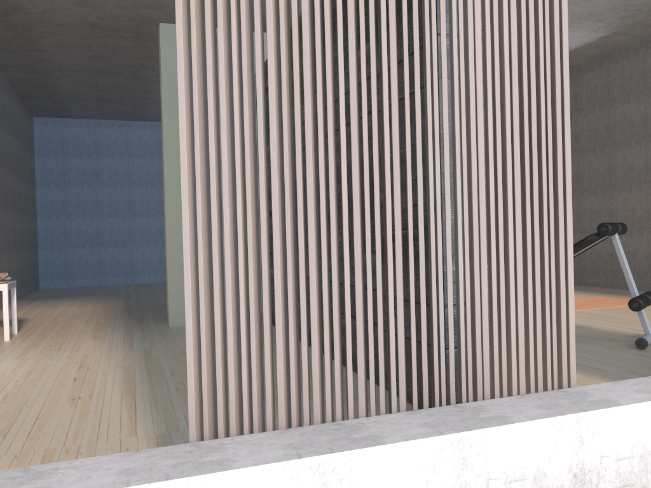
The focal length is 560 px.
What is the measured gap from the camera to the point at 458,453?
4.16 feet

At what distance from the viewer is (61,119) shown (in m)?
9.19

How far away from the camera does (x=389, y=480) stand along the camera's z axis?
1.21 metres

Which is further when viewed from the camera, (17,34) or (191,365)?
(17,34)

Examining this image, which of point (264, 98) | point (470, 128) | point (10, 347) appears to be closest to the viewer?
point (264, 98)

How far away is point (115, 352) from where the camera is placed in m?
3.66

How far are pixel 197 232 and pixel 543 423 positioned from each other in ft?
3.06

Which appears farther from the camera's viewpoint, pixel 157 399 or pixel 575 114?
pixel 575 114

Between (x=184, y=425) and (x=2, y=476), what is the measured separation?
43.5 inches

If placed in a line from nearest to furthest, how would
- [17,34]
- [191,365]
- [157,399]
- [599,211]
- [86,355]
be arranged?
[191,365], [157,399], [86,355], [17,34], [599,211]

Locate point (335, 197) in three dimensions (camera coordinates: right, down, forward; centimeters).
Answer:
(2, -12, 140)

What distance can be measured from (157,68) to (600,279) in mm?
5894

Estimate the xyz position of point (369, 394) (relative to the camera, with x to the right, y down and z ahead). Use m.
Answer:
(0.20, 0.67, 2.53)

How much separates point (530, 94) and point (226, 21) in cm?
86

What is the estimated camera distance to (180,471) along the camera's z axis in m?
1.10

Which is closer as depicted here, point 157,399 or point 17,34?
point 157,399

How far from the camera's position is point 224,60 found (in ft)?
4.27

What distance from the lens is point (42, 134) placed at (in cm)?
910

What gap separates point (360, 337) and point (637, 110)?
6.14m

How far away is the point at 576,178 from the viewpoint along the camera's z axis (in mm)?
7134

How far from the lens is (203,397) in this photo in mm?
1288

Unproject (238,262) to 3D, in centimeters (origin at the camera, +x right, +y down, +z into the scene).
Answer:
(-21, 5, 136)

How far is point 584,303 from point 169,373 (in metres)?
4.07
